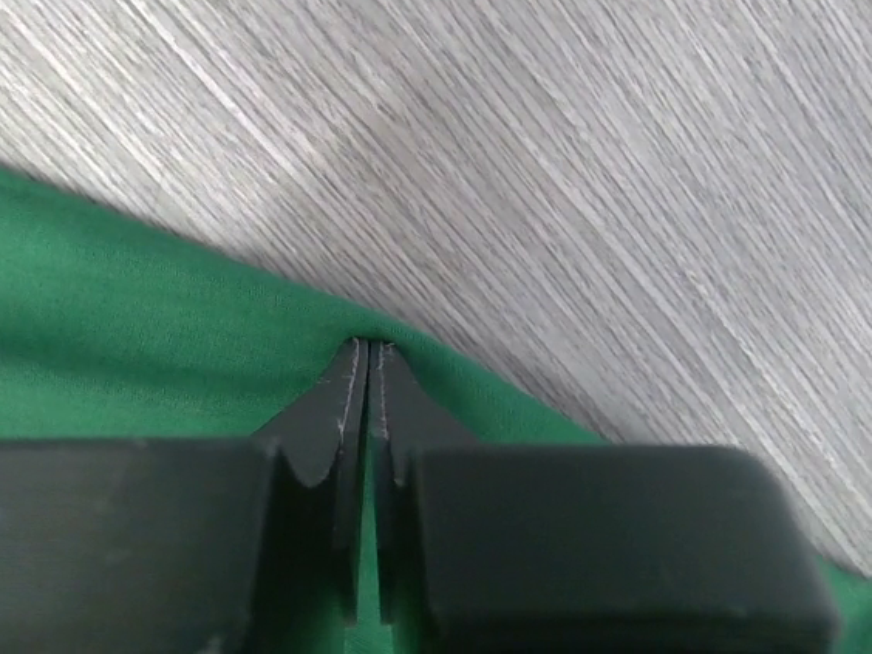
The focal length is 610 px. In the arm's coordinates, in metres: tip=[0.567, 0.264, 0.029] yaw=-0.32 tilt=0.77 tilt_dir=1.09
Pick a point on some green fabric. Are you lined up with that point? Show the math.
Green fabric: pixel (45, 314)
Spot straight below the gripper: (368, 355)
Offset right in the image ≈ -0.073 m
Offset up in the image ≈ 0.012 m
Image right, in the arm's axes = (cos(yaw), sin(yaw)) = (cos(-0.32), sin(-0.32)) = (0.949, -0.315)
Image up, in the arm's axes = (-sin(yaw), cos(yaw)) = (0.315, 0.949)
Move = offset right * image right + offset up * image up = -0.073 * (0.949, -0.315) + 0.012 * (0.315, 0.949) = (-0.065, 0.034) m
New position = tip + move = (0.567, 0.264) + (-0.065, 0.034) = (0.502, 0.298) m
Distance to move = sqrt((-0.065)^2 + 0.034^2) = 0.073 m
Lined up (within 0.02 m)? 0.073 >= 0.02, so no
